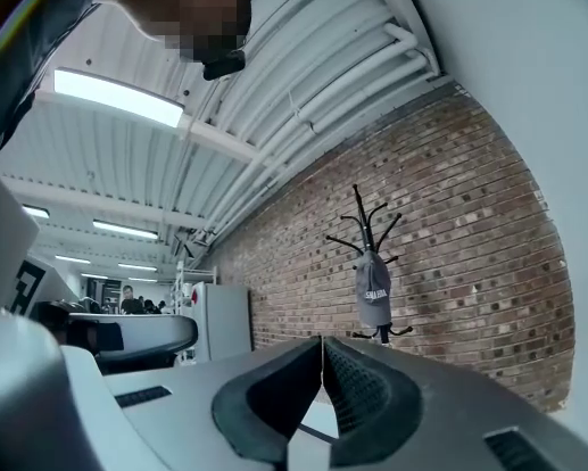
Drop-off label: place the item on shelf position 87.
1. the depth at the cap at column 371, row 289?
0.6 m
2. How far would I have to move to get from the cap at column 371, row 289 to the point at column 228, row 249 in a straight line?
2.8 m
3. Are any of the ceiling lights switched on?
Yes, the ceiling lights are glowing.
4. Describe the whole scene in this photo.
A wide-angle view shows a large indoor room with a brick wall, a white ribbed ceiling with pipes, and bright rectangular lights. A dark stand with a grey cap hanging on it is in front of the bricks, and dark gripper fingers reach in from the bottom. Other equipment and a person are visible in the background on the left.
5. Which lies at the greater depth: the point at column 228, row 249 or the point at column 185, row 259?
the point at column 185, row 259
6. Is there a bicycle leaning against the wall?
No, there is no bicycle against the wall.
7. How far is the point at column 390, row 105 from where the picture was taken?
1.1 m
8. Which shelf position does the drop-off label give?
The label gives shelf position 87.
